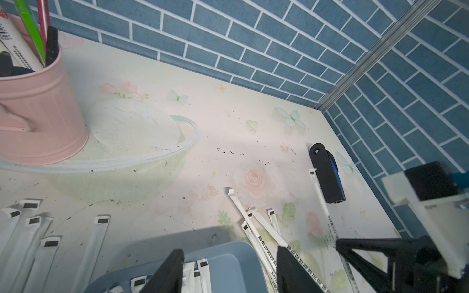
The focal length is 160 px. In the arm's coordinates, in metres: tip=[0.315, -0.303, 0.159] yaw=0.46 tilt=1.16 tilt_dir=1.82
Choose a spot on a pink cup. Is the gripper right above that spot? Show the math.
Pink cup: pixel (43, 127)
Where the gripper would land: (176, 271)
Error right in the image ~ -0.169 m
Error up in the image ~ 0.111 m
Image right, in the arm's axes = (cos(yaw), sin(yaw)) = (cos(0.46), sin(0.46)) = (0.896, 0.444)
Image up, in the arm's axes = (-sin(yaw), cos(yaw)) = (-0.444, 0.896)
Move = error right * image right + error up * image up = -0.169 * (0.896, 0.444) + 0.111 * (-0.444, 0.896) = (-0.201, 0.024) m
New position = tip + move = (0.315, -0.303) + (-0.201, 0.024) = (0.114, -0.279) m
Distance to move = sqrt((-0.201)**2 + 0.024**2) = 0.202 m
Lined up (within 0.02 m)? 0.202 >= 0.02, so no
